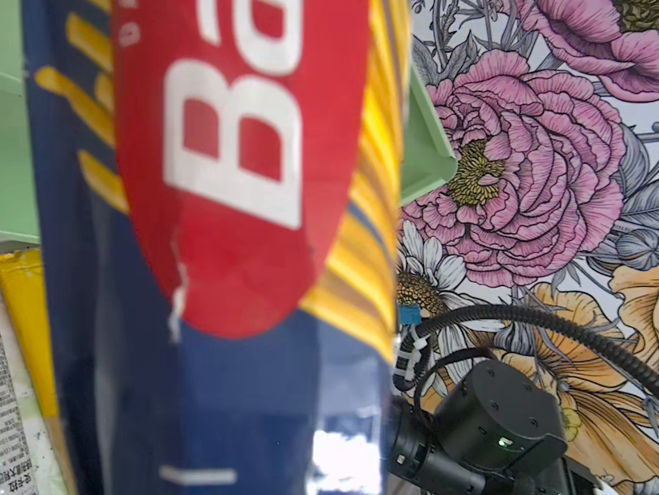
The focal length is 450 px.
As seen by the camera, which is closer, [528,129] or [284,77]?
[284,77]

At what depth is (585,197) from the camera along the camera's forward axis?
2.467ft

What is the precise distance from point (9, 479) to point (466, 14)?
33.37 inches

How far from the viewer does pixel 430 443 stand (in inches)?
15.57

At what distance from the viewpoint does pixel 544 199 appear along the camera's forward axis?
2.543ft

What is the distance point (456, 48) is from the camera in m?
0.799

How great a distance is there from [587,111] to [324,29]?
787 mm

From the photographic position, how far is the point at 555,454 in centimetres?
36.6

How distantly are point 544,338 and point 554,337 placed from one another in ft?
0.043

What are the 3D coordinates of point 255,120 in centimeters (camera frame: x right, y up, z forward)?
(-0.9, 1.3, 4.9)

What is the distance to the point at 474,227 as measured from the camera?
2.704ft

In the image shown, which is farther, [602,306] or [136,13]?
[602,306]

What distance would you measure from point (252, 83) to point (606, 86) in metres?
0.798

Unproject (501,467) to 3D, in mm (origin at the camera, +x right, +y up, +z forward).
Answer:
(119, -151, 379)

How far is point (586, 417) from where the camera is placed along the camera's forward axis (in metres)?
0.789

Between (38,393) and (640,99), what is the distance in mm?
816

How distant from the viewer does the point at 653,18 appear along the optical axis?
0.694m

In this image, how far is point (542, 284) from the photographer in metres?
0.791

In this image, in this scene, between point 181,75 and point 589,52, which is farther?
point 589,52

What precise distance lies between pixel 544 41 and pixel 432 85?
163 millimetres

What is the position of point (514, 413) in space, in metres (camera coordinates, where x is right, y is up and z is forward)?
(0.121, -0.106, 0.355)
